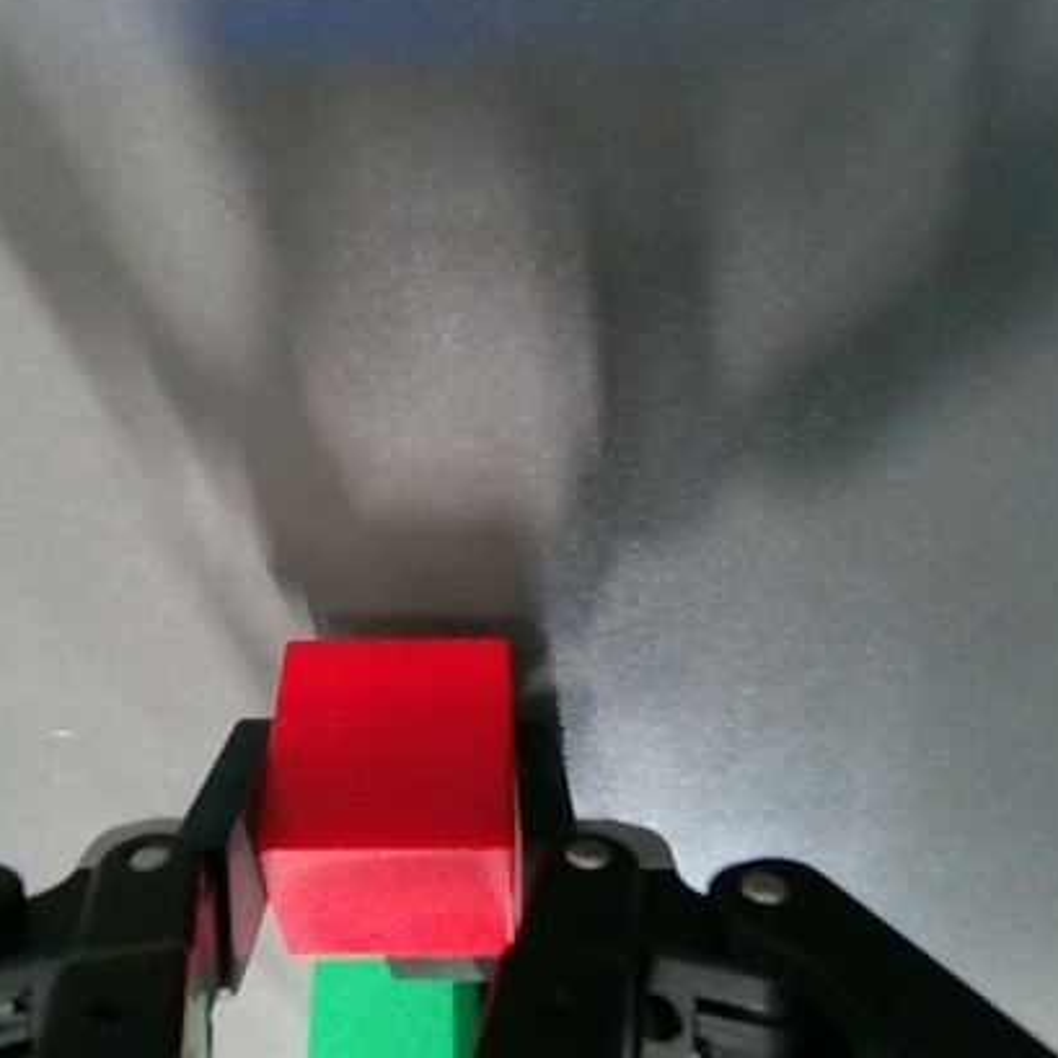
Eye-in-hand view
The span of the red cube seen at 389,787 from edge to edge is 3.5 centimetres.
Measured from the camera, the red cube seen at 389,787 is 13.5 centimetres away.
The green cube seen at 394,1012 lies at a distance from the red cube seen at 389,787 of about 7.1 centimetres.
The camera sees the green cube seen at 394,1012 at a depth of 17.9 centimetres.
